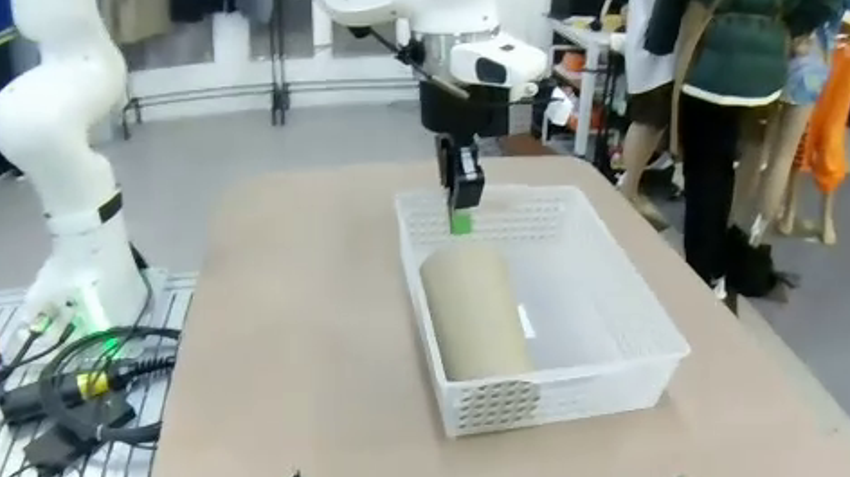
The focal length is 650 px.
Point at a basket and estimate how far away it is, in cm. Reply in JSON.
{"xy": [582, 272], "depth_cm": 73.4}
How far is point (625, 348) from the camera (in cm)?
63.1
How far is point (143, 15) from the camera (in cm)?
307.0
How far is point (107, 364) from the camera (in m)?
0.749
